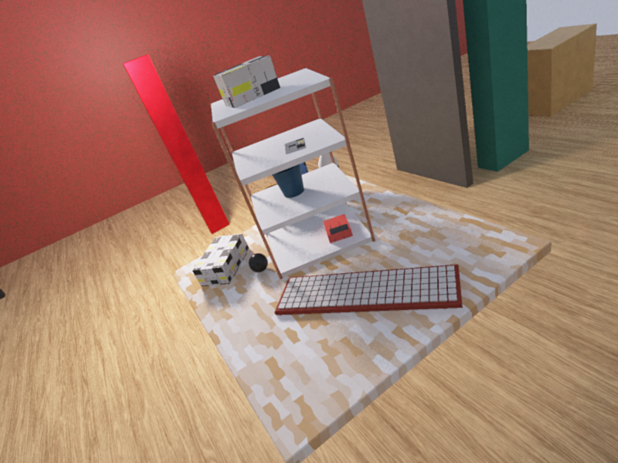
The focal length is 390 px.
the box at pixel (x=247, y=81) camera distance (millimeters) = 926
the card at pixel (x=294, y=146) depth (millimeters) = 1032
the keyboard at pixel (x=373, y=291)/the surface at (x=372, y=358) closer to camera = surface at (x=372, y=358)
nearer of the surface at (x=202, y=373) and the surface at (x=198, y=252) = surface at (x=202, y=373)
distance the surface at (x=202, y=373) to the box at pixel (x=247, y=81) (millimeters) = 1422
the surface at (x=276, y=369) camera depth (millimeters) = 834
